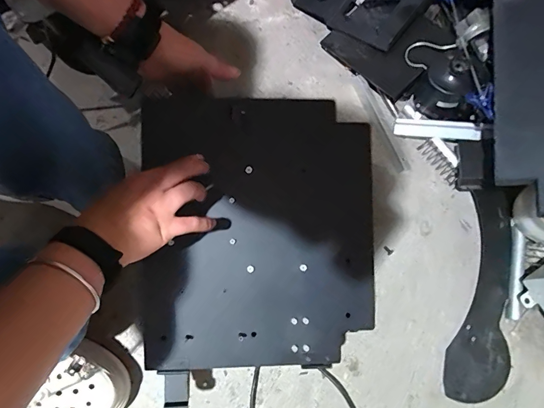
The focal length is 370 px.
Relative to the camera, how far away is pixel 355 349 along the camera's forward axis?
54.9 centimetres

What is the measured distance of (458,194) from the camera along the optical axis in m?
0.635

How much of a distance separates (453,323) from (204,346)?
38.4 cm

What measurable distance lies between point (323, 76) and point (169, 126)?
1.100 ft

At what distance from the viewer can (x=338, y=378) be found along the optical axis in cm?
53.1

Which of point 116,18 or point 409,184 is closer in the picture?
point 116,18

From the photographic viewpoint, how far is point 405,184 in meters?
0.627

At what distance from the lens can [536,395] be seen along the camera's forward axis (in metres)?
0.553

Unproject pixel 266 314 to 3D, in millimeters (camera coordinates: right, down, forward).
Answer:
(-8, 137, 448)

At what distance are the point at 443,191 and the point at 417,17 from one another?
30.5 cm

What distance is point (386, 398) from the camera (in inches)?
20.95

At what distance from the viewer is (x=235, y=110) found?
0.457 metres

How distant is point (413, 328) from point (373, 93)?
0.391 m

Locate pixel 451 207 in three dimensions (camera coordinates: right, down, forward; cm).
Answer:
(29.3, 0.7, 62.8)

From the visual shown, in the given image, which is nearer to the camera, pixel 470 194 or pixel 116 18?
pixel 116 18

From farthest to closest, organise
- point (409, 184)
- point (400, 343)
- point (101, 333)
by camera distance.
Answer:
point (409, 184), point (400, 343), point (101, 333)

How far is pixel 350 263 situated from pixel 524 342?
1.081ft

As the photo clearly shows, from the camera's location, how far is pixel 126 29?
1.291ft

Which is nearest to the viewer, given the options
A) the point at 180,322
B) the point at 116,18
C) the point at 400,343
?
the point at 116,18

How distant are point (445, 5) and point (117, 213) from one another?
0.683 metres

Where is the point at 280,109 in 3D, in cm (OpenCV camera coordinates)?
(1.0, -11.9, 47.3)

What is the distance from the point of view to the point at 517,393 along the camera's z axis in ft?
1.806

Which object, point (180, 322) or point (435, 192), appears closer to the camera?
point (180, 322)
